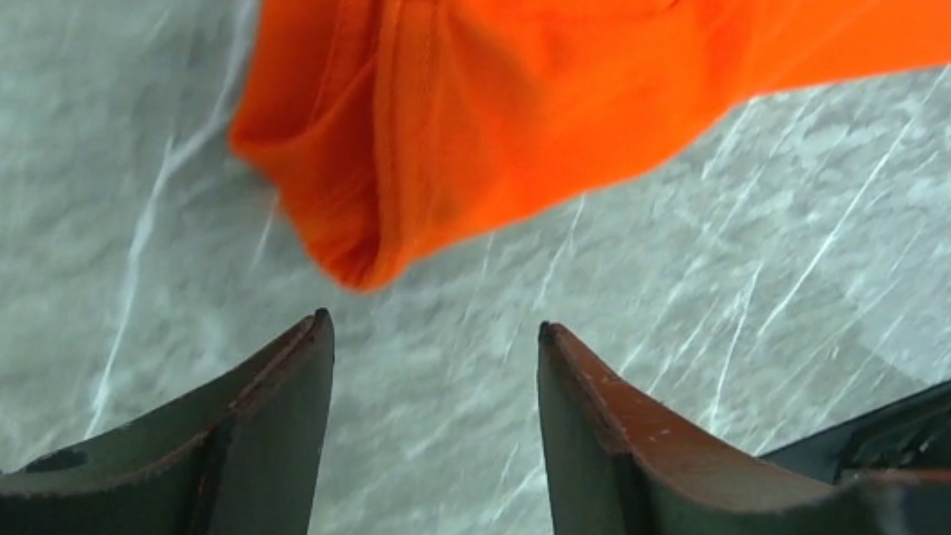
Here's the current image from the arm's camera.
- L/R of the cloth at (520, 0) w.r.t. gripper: right
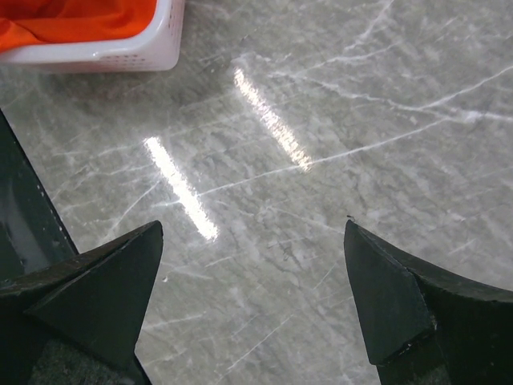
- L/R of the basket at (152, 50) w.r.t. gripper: left
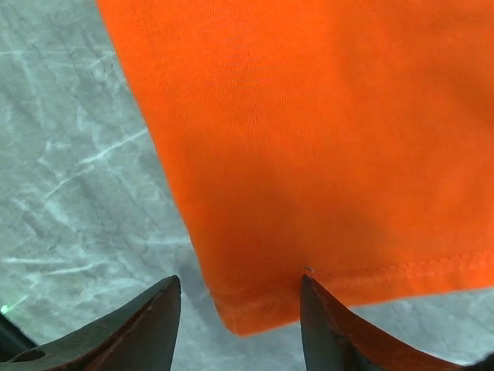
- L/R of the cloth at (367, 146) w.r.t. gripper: right
